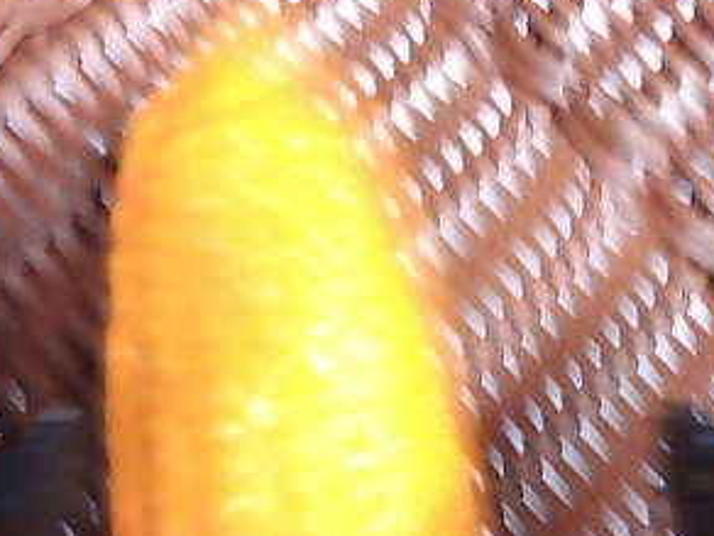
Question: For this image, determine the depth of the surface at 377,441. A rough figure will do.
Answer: 14 cm.

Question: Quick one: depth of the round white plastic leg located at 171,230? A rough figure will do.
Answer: No round white plastic leg in this image.

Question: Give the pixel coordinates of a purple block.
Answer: Not in view.

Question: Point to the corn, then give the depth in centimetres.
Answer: 299,461, 13 cm

